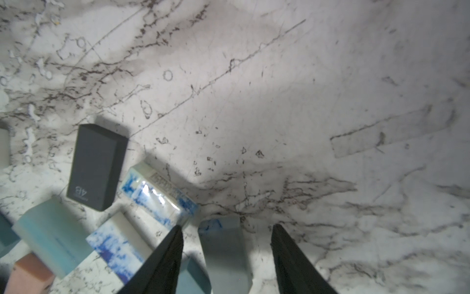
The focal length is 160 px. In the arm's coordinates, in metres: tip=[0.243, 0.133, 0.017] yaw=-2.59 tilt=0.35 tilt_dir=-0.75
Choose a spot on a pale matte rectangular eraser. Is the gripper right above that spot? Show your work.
Pale matte rectangular eraser: pixel (223, 251)
Going straight down, the gripper lands at: (230, 236)
Gap right in the picture ≈ -0.004 m
Gap up in the picture ≈ -0.010 m
Picture right, in the arm's axes = (cos(yaw), sin(yaw)) = (cos(-2.59), sin(-2.59)) = (-0.852, -0.524)
Picture up, in the arm's axes = (-sin(yaw), cos(yaw)) = (0.524, -0.852)
Move = gap right × picture right + gap up × picture up = -0.004 × (-0.852, -0.524) + (-0.010) × (0.524, -0.852) = (-0.002, 0.011) m
Goal = tip + move = (0.243, 0.133) + (-0.002, 0.011) = (0.241, 0.144) m
Distance to move = √((-0.002)² + 0.011²) = 0.011 m
Lined up (within 0.02 m)? 0.011 < 0.02, so yes
